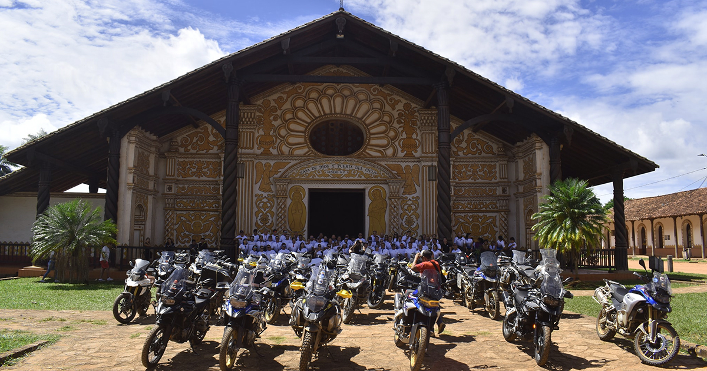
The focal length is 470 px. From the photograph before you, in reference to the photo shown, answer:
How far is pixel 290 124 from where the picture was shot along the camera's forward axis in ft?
59.6

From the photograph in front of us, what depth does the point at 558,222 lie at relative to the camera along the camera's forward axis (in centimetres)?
1371

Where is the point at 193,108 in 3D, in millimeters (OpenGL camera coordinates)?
(-5849, 2833, -17062)

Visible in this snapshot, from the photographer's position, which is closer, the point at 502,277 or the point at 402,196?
the point at 502,277

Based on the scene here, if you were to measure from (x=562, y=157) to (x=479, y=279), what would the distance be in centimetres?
1031

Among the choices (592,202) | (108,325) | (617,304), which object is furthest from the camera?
(592,202)

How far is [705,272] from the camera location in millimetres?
19047

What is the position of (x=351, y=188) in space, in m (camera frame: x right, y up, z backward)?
(-0.08, -0.12, -17.77)

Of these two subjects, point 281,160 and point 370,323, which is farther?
point 281,160

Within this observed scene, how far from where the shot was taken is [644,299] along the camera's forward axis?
20.0ft

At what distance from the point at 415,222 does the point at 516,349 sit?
37.4ft

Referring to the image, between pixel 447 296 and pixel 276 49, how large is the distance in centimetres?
950

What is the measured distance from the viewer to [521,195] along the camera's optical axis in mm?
17484

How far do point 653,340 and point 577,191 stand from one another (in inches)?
330

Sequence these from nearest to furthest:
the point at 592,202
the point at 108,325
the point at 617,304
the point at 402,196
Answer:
the point at 617,304 < the point at 108,325 < the point at 592,202 < the point at 402,196

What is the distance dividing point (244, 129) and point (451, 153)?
8198 mm

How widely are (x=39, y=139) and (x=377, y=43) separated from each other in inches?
444

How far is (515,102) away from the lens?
49.9ft

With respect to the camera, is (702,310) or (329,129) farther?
(329,129)

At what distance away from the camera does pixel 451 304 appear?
1067 centimetres

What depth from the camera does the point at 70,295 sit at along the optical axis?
1097cm

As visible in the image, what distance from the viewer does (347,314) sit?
26.7ft

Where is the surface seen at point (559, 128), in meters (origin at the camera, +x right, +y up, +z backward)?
(6.83, 1.91, -15.48)
